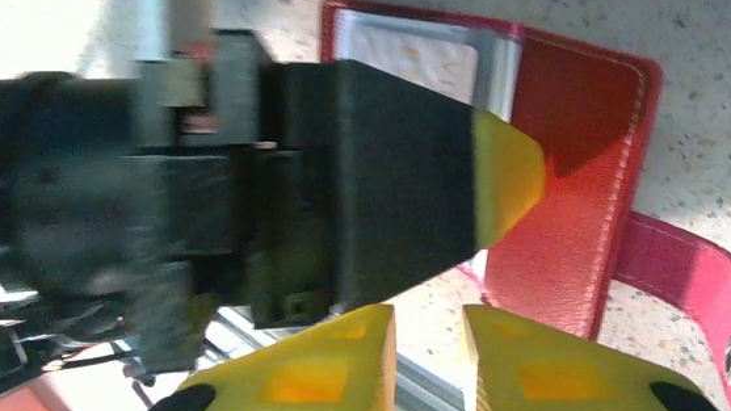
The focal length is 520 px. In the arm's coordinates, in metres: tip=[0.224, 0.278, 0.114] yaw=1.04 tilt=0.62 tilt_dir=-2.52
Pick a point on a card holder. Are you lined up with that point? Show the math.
Card holder: at (576, 160)
Spot straight below the gripper: (571, 201)
Gap right in the image ≈ 0.000 m
Gap up in the image ≈ 0.013 m
Image right, in the arm's axes = (cos(yaw), sin(yaw)) = (cos(1.04), sin(1.04)) = (0.506, 0.862)
Image up, in the arm's axes = (-sin(yaw), cos(yaw)) = (-0.862, 0.506)
Move = gap right * image right + gap up * image up = 0.000 * (0.506, 0.862) + 0.013 * (-0.862, 0.506) = (-0.011, 0.007) m
Target = tip + move = (0.224, 0.278) + (-0.011, 0.007) = (0.213, 0.285) m
Length of the move = sqrt((-0.011)^2 + 0.007^2) = 0.013 m
Lined up (within 0.02 m)? 0.013 < 0.02, so yes
